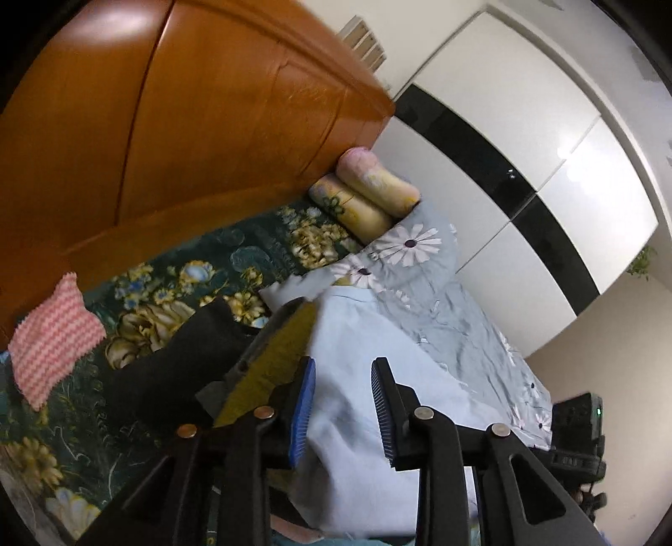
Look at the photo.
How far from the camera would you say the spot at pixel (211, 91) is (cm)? Roughly 28.9 cm.
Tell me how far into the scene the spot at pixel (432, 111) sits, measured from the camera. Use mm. 1249 mm from the camera.
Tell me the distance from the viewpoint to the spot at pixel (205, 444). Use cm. Around 6.3 cm.
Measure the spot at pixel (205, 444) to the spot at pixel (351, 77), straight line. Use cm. Somewhere around 90.2 cm.
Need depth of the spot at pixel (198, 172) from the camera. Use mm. The depth is 421 mm.
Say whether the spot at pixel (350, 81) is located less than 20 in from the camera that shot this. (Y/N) N
